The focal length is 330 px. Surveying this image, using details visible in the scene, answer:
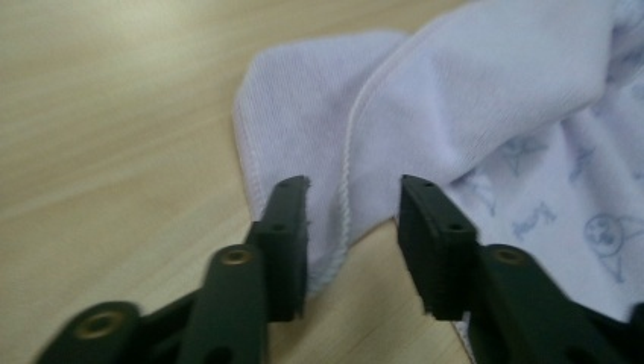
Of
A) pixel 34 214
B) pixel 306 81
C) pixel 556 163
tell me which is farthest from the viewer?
pixel 556 163

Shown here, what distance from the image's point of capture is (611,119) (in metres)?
0.192

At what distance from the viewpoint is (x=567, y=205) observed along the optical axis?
15.9 cm

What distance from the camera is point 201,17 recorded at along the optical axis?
0.167 meters

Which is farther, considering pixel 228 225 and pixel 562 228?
pixel 562 228

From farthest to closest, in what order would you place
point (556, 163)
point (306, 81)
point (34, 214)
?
point (556, 163)
point (306, 81)
point (34, 214)

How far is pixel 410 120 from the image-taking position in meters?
0.142

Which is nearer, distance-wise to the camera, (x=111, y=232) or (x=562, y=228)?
(x=111, y=232)

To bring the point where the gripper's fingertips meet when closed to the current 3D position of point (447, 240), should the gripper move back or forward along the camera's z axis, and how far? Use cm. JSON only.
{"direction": "back", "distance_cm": 4.1}

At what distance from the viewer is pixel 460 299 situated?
0.075 metres

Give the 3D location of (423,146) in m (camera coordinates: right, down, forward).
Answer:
(0.042, -0.015, 0.138)

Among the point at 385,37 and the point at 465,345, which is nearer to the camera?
the point at 465,345

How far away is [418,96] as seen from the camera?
147 mm

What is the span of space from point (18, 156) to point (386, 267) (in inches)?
5.41

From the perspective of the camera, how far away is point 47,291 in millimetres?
98

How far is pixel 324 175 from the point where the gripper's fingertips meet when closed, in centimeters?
1.7

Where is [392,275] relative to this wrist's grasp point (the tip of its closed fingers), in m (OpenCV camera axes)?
(0.017, 0.028, 0.011)

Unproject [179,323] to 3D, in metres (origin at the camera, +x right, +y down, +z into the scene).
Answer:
(-0.027, 0.027, 0.062)

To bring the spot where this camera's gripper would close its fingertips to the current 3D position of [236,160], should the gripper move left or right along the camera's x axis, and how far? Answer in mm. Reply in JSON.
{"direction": "left", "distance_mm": 43}

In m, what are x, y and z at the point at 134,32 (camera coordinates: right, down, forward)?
(-0.088, -0.070, 0.153)

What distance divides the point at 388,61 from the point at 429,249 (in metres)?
0.108

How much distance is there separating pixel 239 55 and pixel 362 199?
9.7cm

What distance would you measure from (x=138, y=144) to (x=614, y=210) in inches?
8.63

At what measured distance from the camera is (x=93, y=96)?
13.3 centimetres

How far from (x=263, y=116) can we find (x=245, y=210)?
37 millimetres

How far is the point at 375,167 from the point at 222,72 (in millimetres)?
85

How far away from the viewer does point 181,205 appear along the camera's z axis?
11.9cm
